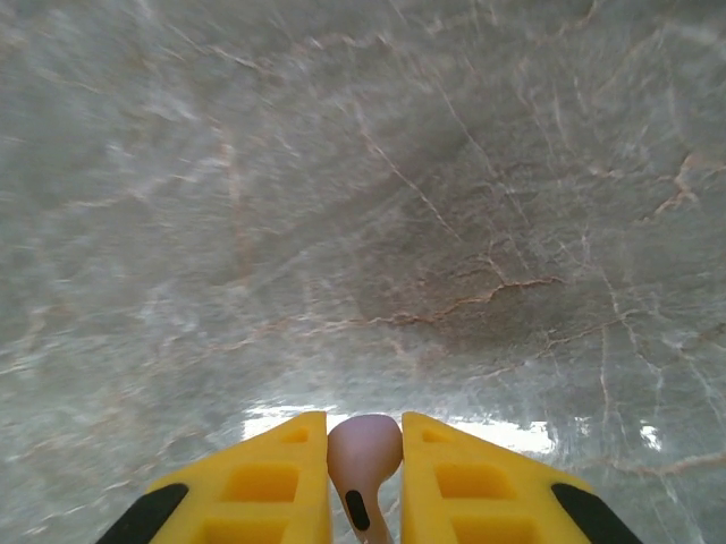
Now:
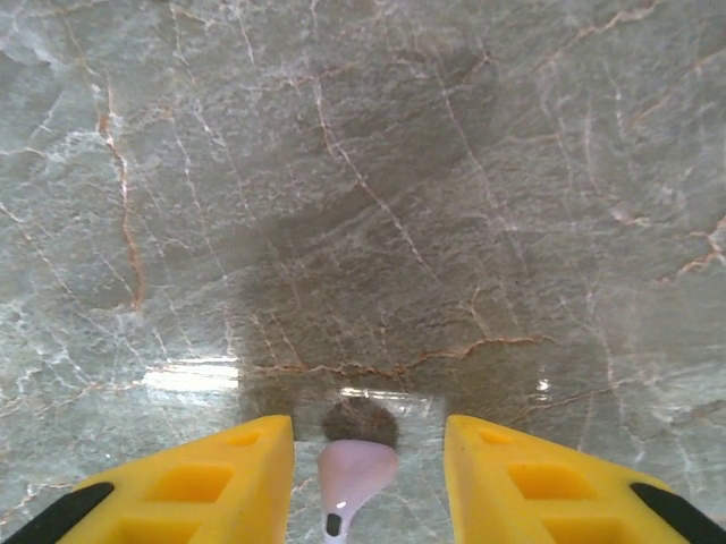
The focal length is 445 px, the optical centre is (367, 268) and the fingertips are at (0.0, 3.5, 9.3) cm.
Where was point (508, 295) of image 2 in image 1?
[517, 245]
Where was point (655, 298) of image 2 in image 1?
[641, 236]
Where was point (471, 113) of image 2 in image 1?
[467, 111]
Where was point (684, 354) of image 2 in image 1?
[678, 283]
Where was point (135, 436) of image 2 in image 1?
[243, 388]
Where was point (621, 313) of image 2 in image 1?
[614, 251]
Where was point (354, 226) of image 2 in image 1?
[392, 203]
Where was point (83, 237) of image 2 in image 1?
[207, 233]
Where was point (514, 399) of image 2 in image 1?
[536, 335]
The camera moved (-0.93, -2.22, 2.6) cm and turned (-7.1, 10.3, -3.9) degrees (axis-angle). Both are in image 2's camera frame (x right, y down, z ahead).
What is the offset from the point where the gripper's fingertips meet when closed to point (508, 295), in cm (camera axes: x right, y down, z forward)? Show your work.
In image 1: (517, 245)
Lens distortion: small
With the camera's turn undone = (517, 245) rotated by (7.1, -10.3, 3.9) degrees = (436, 199)
Parallax in y = 199 - 295 = -96 px
Pixels from centre = 199 - 268 = -69 px
Depth = (focal length * move down - pixels from centre * move ahead) / parallax = (445 * (-2.22) - (-69) * 2.6) / (-96) = (-987.9 - (-179.4)) / (-96) = -808.5 / (-96) = 8.4 cm
Right of the camera = (x - centre x) * depth / focal length = (508 - 367) * 8.4 / 445 = 2.7 cm
Down from the camera = (y - centre y) * depth / focal length = (295 - 268) * 8.4 / 445 = 0.5 cm
From the fingertips = (right, down, depth) - fingertips = (2.7, 0.5, 8.4) - (0.0, 3.5, 9.3) = (2.7, -3.0, -0.9) cm
If I closed now, would that point be between the fingertips? no
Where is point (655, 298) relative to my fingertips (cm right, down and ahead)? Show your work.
In image 1: (641, 236)
Lens distortion: small
With the camera's turn undone = (641, 236) rotated by (7.1, -10.3, 3.9) degrees = (547, 200)
Parallax in x = 547 - 655 = -108 px
Pixels from centre = 547 - 367 = 180 px
Depth = (focal length * move right - pixels from centre * move ahead) / parallax = (445 * (-0.93) - 180 * 2.6) / (-108) = (-413.85 - 468) / (-108) = -881.85 / (-108) = 8.2 cm
Right of the camera = (x - centre x) * depth / focal length = (655 - 367) * 8.2 / 445 = 5.3 cm
Down from the camera = (y - centre y) * depth / focal length = (298 - 268) * 8.2 / 445 = 0.6 cm
From the fingertips = (right, down, depth) - fingertips = (5.3, 0.6, 8.2) - (0.0, 3.5, 9.3) = (5.3, -2.9, -1.1) cm
If I closed now, would that point be between the fingertips? no
